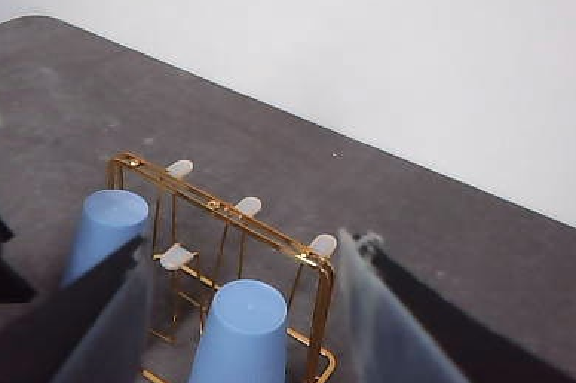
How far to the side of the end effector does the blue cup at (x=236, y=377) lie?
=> left 1.6 cm
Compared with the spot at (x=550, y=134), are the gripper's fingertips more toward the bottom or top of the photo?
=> bottom
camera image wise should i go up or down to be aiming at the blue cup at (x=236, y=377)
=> down
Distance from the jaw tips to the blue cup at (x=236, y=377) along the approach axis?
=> 27.1 cm
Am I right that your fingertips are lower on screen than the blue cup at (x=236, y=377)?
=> no
